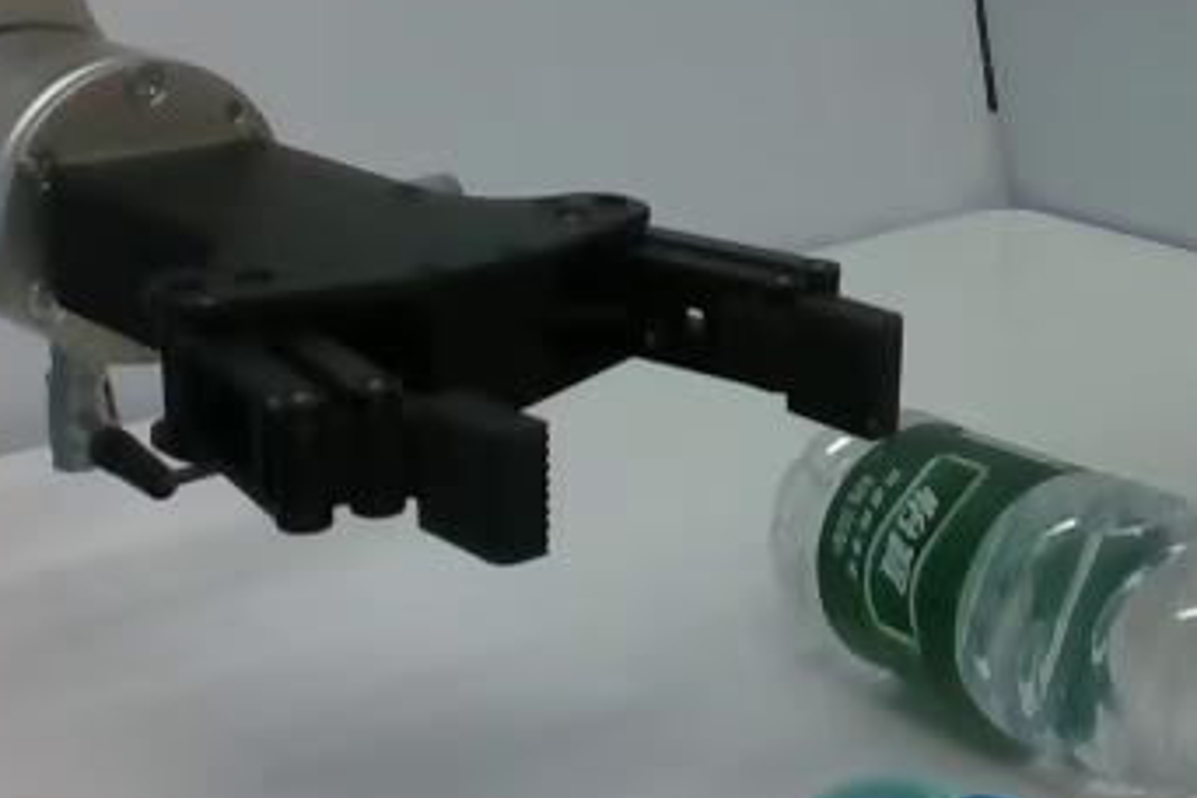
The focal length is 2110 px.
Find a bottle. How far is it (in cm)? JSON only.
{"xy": [1069, 607], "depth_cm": 42.2}
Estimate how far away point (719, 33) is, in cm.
90.4
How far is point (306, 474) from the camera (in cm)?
27.8
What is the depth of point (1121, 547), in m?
0.423
